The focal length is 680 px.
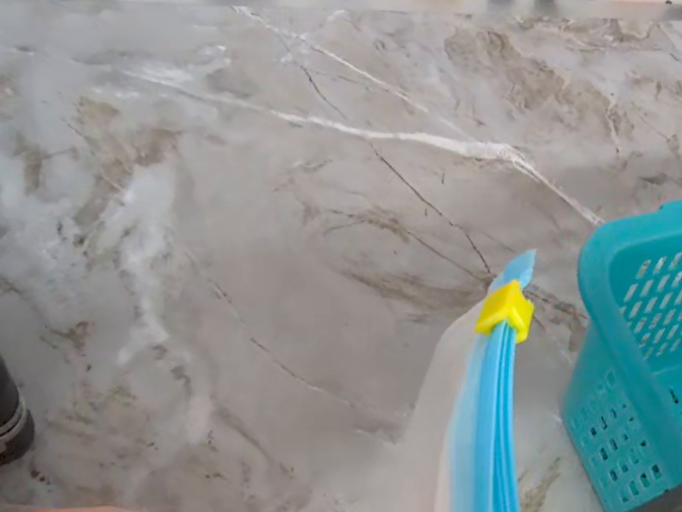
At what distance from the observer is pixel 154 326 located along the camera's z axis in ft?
1.105

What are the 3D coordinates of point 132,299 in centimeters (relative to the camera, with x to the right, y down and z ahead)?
(-9.2, 2.2, 34.3)

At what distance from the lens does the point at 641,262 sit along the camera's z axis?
0.296 metres

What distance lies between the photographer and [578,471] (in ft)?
1.076

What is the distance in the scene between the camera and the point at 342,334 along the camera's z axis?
35.0 centimetres

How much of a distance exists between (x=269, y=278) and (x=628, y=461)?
7.70 inches

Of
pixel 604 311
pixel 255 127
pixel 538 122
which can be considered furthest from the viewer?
pixel 538 122

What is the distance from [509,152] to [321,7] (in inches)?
5.74

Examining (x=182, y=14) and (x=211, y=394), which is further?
(x=182, y=14)

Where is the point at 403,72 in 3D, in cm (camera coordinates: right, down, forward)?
(4.4, -10.4, 46.3)

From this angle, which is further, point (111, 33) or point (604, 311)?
point (111, 33)

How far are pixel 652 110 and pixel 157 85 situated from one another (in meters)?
0.336

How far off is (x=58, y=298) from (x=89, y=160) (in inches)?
2.93

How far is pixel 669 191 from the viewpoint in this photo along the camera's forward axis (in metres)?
0.461

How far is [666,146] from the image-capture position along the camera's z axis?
485 millimetres

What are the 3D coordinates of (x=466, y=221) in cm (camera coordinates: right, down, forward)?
(7.5, -1.7, 40.6)

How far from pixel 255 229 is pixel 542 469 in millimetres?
187

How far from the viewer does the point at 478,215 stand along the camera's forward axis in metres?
0.411

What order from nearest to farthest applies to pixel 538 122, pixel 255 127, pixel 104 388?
pixel 104 388 < pixel 255 127 < pixel 538 122

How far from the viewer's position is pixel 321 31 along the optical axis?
0.468 meters

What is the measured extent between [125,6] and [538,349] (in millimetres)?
289

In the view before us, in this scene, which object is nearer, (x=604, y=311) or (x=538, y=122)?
(x=604, y=311)

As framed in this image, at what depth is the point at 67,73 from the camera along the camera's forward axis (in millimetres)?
410
